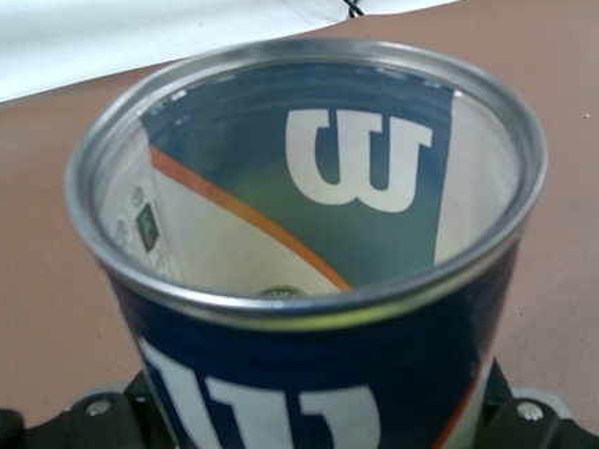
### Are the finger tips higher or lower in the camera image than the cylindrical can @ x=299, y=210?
lower

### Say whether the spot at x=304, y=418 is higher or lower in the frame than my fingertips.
lower

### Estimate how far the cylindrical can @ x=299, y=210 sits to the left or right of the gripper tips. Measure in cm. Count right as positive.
-0.7

